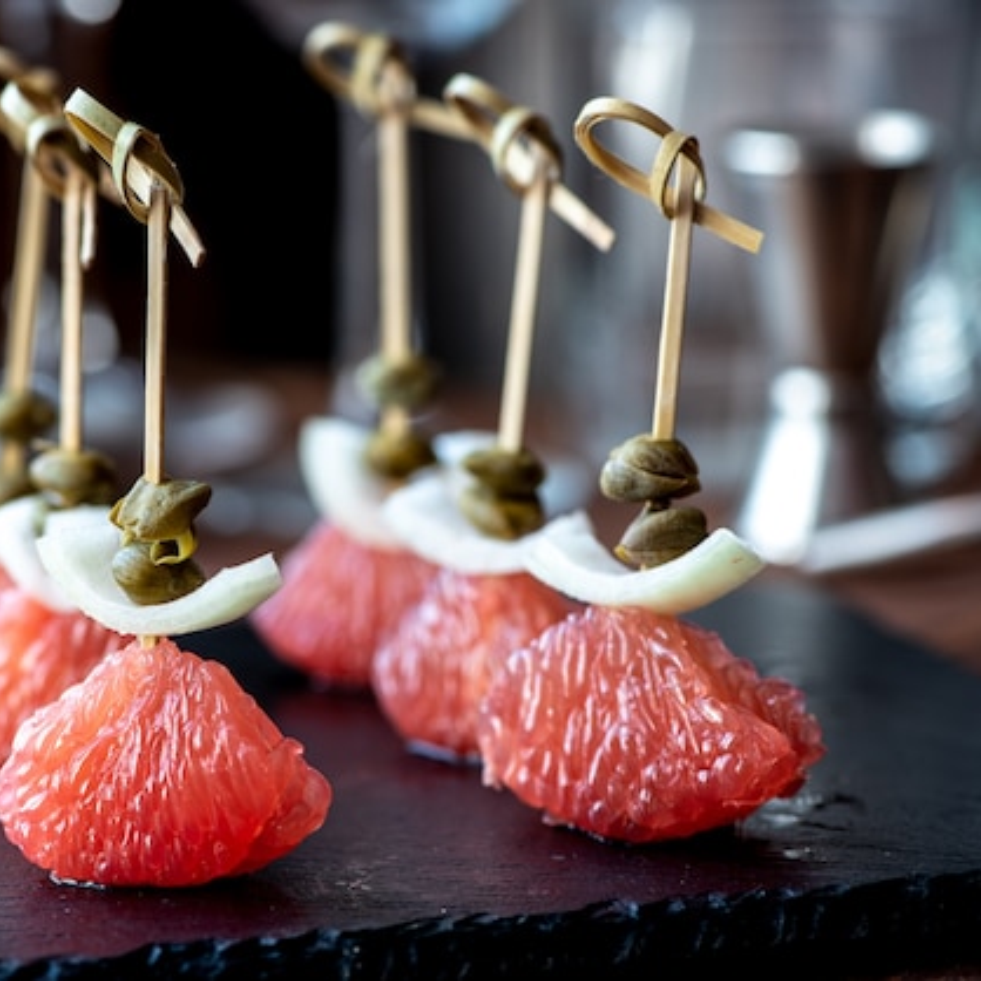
The estimated depth of the wooden pick at (15, 120) from the camera is 0.493 m.
From the lens, the white onion slice at (125, 616) is about 0.456 m away.
The camera is separated from the food skewer bundle at (151, 695) by 0.452 m.
